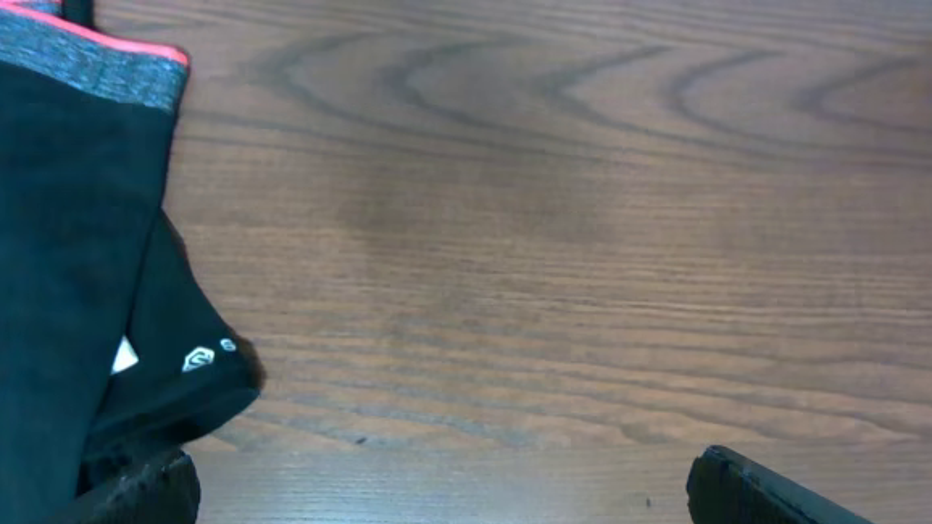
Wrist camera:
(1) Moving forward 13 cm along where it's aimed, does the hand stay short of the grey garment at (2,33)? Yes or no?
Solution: yes
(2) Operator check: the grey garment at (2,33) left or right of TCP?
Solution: left
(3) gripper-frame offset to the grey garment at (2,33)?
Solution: 27.5 cm to the left, then 7.4 cm up, then 28.7 cm forward
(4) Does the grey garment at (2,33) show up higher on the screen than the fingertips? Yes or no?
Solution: yes
